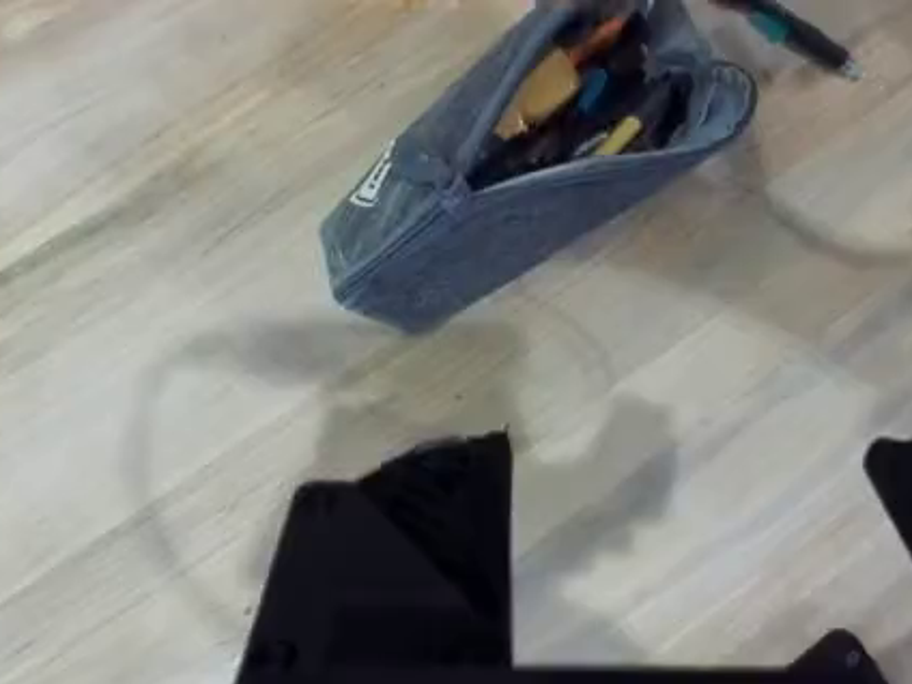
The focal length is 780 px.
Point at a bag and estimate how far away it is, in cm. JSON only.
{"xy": [519, 181], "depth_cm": 34.0}
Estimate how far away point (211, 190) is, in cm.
40.7
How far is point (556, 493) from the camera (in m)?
0.439
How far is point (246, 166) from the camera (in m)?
0.410
